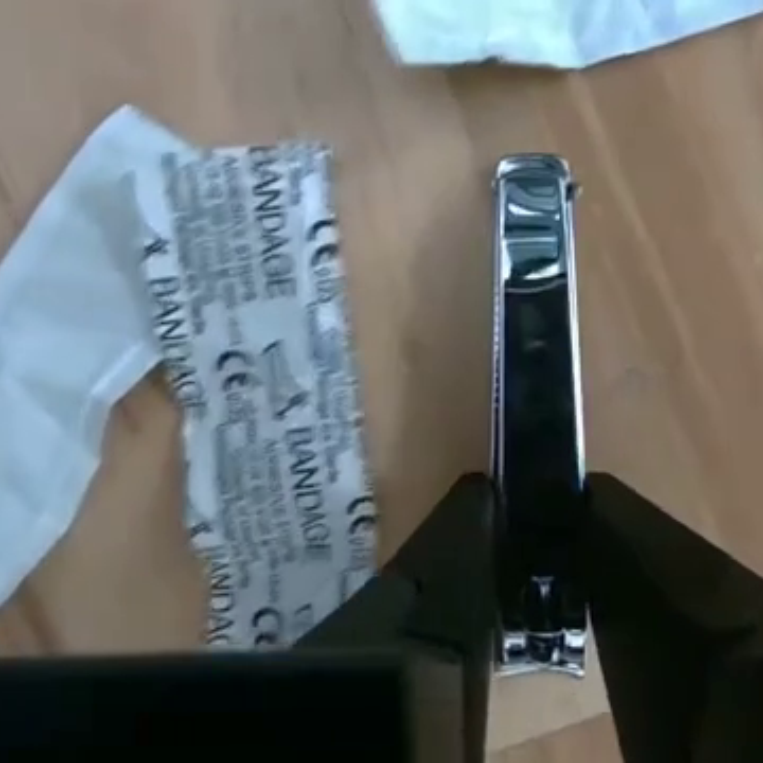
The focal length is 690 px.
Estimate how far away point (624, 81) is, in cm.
10.8
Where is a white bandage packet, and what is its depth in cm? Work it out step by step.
Location: (244, 403)
Edges: (180, 405), (357, 382)
Size in the image = √((357 − 180)² + (405 − 382)²) = 178 px
Real size ≈ 2.7 cm
Distance = focal length × real size / size in the image = 690 × 2.7 / 178 = 10.5 cm
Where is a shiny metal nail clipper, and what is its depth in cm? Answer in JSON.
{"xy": [533, 318], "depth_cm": 10.2}
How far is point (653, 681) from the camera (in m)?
0.072
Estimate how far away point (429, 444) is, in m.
0.111
